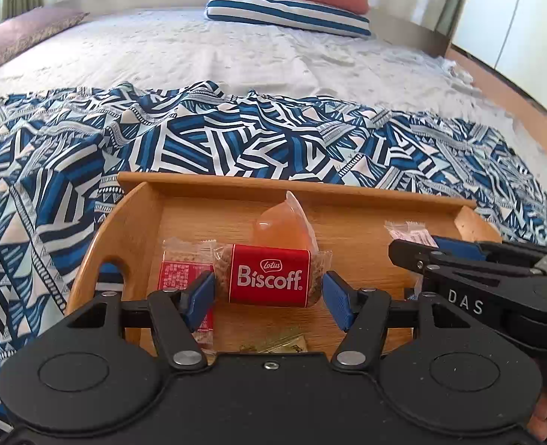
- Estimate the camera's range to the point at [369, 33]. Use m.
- It's 0.91 meters away.
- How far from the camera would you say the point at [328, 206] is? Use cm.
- Looks like 24 centimeters.
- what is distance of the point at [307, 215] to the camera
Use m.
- 0.23 meters or so.
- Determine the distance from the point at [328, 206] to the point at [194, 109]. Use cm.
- About 21 centimeters.
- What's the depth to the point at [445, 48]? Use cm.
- That's 112 centimeters.
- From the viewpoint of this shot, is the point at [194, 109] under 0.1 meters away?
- No
